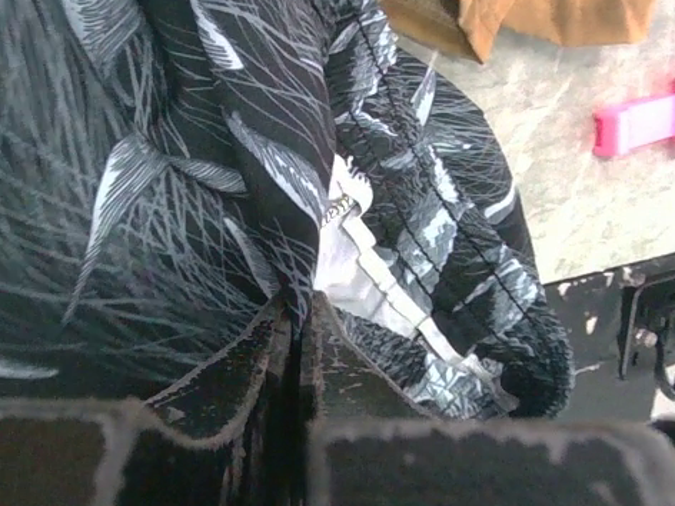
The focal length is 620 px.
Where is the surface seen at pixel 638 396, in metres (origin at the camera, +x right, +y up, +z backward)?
(0.210, -0.100, -0.435)

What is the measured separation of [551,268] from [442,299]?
11.1 cm

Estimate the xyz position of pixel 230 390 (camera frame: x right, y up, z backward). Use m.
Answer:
(-0.015, -0.019, -0.086)

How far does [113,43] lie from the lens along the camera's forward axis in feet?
0.517

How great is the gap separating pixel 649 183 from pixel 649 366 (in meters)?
0.130

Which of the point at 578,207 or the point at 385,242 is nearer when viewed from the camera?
the point at 385,242

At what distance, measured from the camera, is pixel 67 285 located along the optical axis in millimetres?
165

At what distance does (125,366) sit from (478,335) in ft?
0.554

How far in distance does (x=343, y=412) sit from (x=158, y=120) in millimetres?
116

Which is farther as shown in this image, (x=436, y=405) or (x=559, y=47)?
(x=559, y=47)

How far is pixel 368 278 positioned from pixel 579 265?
0.175 metres

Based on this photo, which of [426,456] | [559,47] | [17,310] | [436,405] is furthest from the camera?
[559,47]

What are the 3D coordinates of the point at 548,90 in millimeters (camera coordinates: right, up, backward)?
(111, 85, -322)

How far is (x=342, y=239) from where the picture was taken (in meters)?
0.240

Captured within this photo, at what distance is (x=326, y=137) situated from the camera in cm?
16.2

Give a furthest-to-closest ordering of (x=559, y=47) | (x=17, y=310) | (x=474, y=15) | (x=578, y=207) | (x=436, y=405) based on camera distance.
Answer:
(x=578, y=207), (x=559, y=47), (x=436, y=405), (x=474, y=15), (x=17, y=310)

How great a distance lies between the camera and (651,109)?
13.97 inches

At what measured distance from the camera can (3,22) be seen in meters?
0.146

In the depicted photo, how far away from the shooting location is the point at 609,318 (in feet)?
1.314

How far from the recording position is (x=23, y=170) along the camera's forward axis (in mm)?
155

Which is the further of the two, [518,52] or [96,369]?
[518,52]

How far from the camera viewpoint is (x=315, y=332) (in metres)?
0.111

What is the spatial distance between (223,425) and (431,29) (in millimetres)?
234
